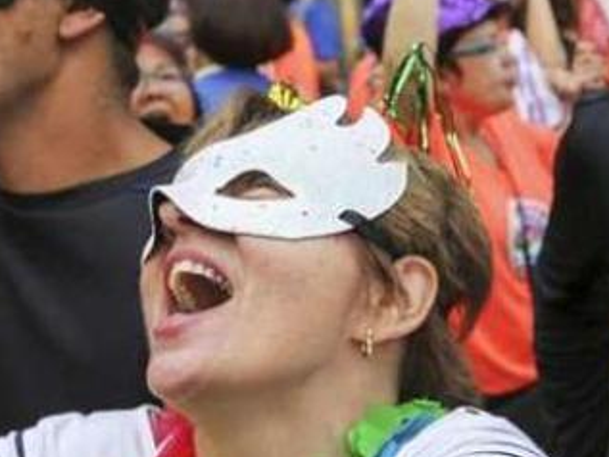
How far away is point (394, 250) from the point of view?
1870 mm

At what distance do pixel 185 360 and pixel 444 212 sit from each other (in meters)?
0.45

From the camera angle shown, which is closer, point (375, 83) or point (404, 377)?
point (404, 377)

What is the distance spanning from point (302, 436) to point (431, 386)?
26 centimetres

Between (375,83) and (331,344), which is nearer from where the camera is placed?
(331,344)

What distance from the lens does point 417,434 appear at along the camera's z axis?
171cm

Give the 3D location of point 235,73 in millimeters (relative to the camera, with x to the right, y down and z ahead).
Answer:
(-232, -518, 4980)

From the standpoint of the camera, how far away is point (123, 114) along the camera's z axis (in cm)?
255

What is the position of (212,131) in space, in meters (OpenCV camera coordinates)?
(-0.13, -0.13, 2.02)

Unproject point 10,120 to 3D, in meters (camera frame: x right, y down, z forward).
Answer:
(-0.48, -0.18, 2.43)

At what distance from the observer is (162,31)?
17.6 feet

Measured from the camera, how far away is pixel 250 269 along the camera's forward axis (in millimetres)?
1772

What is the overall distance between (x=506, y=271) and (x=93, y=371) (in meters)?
1.80

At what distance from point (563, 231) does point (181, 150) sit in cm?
68

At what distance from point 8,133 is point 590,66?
3692mm

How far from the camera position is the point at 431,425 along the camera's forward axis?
1.72m

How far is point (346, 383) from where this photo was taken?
1.84m

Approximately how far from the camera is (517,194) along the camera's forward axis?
3936mm

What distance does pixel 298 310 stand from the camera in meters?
1.78

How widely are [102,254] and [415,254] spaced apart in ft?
2.03
